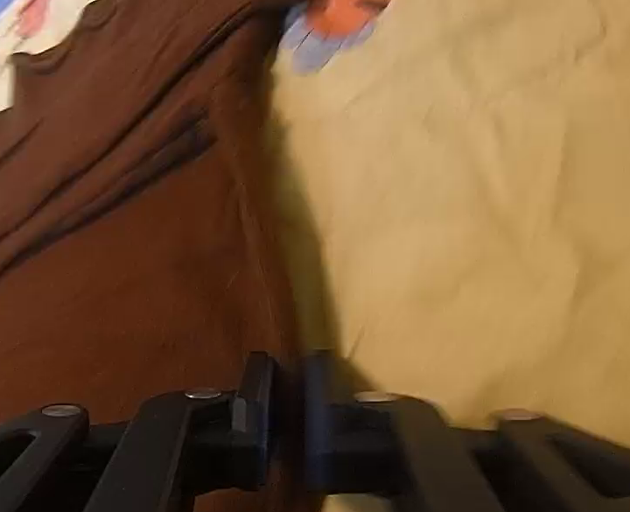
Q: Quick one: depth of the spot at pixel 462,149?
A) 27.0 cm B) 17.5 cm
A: B) 17.5 cm
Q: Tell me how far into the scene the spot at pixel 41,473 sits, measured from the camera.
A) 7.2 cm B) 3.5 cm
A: A) 7.2 cm
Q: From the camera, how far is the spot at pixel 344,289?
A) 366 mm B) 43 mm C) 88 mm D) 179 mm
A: D) 179 mm
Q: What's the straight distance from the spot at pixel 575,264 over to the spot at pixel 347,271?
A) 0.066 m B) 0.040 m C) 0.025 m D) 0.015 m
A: A) 0.066 m
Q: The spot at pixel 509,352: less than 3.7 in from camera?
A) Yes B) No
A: B) No
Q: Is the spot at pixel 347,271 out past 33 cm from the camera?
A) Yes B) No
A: B) No
